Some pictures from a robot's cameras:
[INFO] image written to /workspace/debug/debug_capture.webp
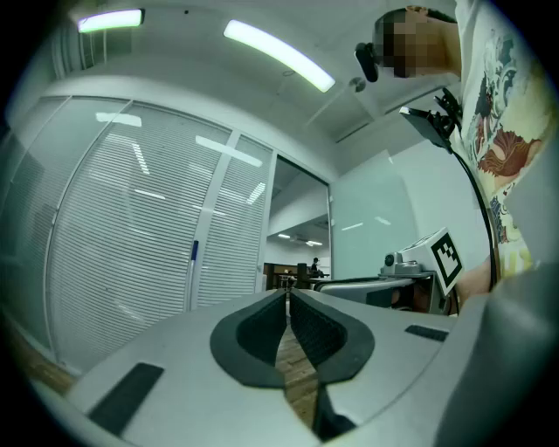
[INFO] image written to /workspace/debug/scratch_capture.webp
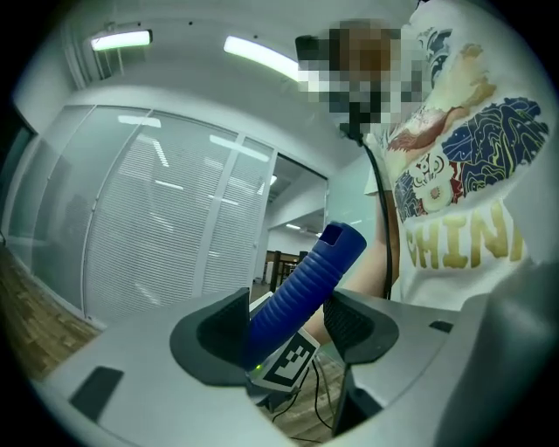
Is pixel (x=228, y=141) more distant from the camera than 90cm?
Yep.
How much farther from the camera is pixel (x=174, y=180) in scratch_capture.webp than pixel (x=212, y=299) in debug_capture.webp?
25.5cm.
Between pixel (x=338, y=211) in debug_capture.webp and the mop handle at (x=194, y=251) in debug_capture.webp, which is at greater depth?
Pixel (x=338, y=211) in debug_capture.webp.
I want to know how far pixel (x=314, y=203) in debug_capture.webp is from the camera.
286.6cm.
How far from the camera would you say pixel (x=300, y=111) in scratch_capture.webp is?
201.8cm.
